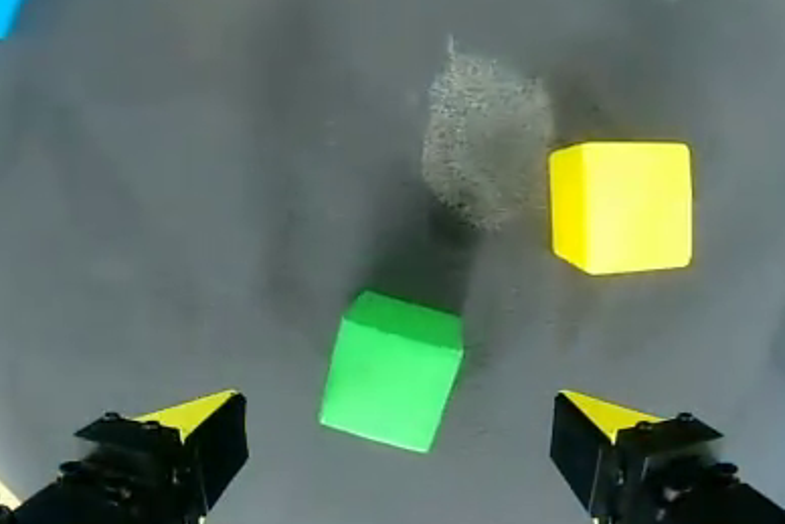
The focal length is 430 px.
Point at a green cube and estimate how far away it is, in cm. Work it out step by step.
Pixel: (391, 369)
Endpoints: (330, 354), (451, 388)
Size in pixels = sqrt((451 - 330)**2 + (388 - 354)**2) = 126 px
Real size ~ 2.8 cm
Depth = focal length * real size / size in pixels = 430 * 2.8 / 126 = 9.6 cm
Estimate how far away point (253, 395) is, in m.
0.127
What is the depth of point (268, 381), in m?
0.126
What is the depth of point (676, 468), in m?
0.060
